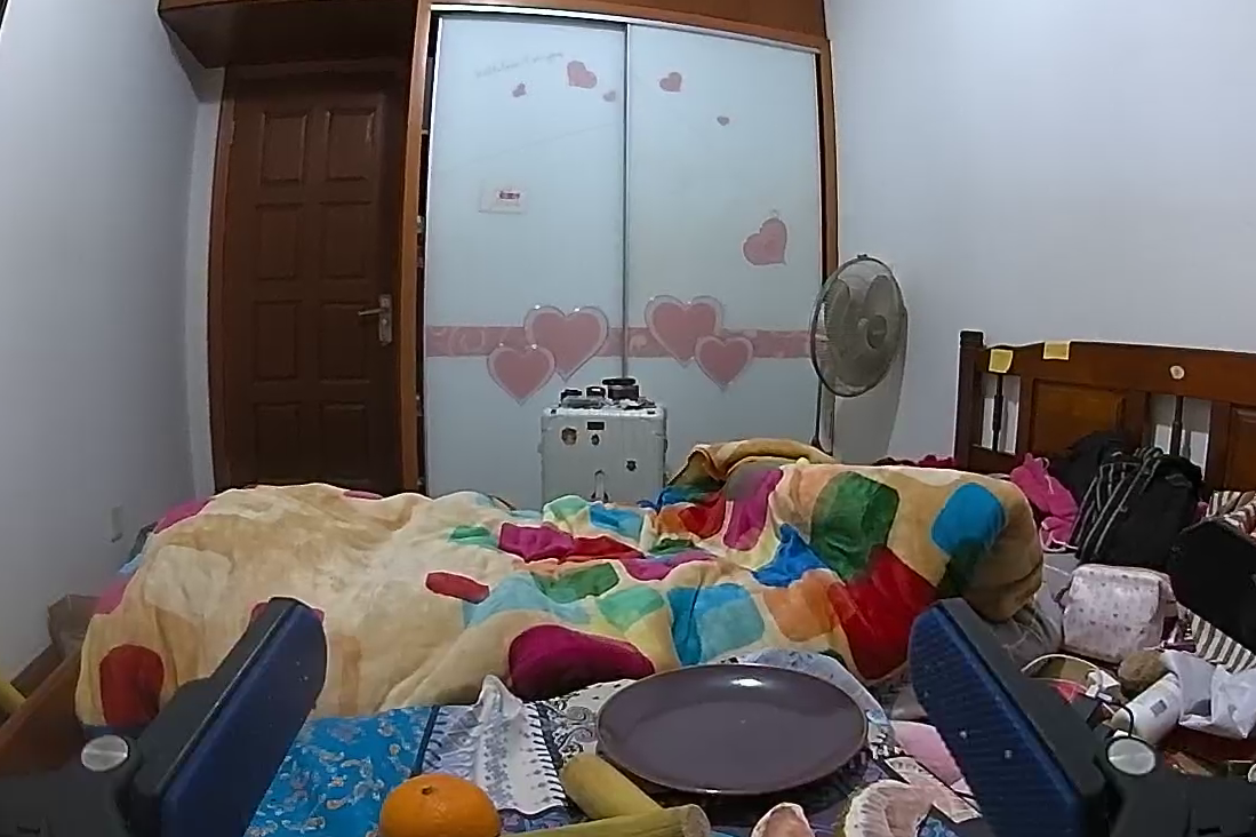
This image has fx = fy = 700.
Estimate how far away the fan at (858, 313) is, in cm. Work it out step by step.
Actual size ≈ 42.2 cm
Edge pixels: (858, 256), (858, 395)
Size in pixels = 395 - 256 = 139 px
Depth = focal length × actual size / size in pixels = 700 × 42.2 / 139 = 212.5 cm
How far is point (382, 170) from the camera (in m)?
2.714
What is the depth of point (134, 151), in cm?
189.4
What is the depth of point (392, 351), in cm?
278.5
